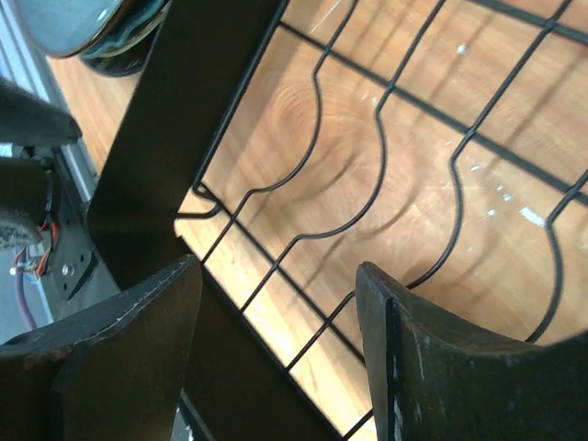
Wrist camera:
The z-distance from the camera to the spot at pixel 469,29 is 6.0in.
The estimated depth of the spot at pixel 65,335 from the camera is 2.9in.
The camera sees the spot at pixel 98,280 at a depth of 12.5in.
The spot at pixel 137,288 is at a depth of 4.3in.
